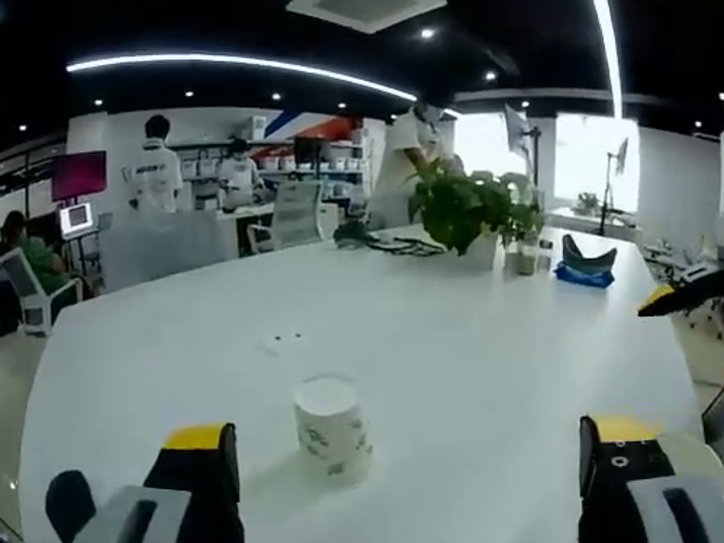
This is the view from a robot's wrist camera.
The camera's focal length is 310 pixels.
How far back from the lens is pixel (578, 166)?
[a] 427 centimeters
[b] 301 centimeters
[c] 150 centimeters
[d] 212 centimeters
[a]
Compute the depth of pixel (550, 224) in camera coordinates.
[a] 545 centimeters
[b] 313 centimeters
[b]
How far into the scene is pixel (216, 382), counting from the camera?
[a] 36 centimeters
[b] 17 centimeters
[a]
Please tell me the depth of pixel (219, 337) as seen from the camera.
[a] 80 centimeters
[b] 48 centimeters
[b]
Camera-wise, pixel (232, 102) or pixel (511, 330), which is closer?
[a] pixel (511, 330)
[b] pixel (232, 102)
[a]
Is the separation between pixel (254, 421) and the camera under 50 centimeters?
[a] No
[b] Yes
[b]
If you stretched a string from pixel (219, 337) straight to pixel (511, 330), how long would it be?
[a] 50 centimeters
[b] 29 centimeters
[a]
